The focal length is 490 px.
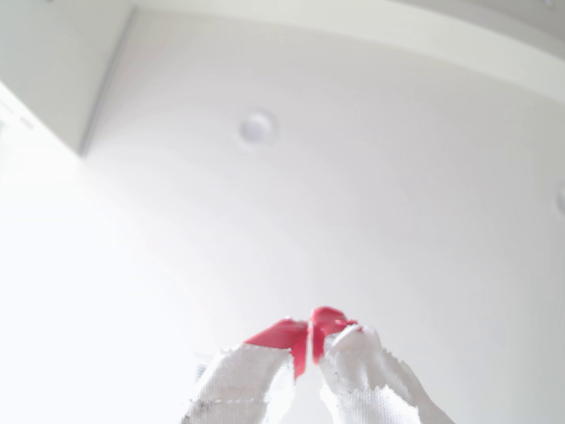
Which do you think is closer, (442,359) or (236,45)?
(442,359)

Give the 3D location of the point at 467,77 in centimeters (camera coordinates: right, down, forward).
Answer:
(30.5, -22.3, 71.8)

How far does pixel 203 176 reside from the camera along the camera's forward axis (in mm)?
685

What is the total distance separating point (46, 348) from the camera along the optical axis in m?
0.647

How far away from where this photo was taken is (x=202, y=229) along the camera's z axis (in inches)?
26.52

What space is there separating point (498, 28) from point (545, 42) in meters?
0.099

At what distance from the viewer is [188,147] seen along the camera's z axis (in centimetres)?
69.1

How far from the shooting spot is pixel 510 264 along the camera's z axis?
26.33 inches

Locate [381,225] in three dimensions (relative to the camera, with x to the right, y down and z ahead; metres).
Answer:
(0.139, 0.019, 0.676)

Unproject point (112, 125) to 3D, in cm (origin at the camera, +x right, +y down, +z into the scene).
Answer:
(-26.0, -13.5, 69.6)

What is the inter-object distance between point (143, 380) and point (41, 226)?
28.5 cm

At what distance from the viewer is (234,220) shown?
0.676 metres

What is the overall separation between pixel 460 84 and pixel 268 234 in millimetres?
393

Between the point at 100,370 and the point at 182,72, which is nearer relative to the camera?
the point at 100,370

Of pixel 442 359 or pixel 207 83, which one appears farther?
pixel 207 83

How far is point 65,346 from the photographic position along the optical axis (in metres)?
0.648

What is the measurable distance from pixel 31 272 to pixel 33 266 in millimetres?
11

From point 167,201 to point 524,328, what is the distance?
1.905 feet

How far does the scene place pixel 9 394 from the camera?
0.632m

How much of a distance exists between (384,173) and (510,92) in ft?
0.941

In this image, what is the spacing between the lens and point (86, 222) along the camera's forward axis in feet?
2.219
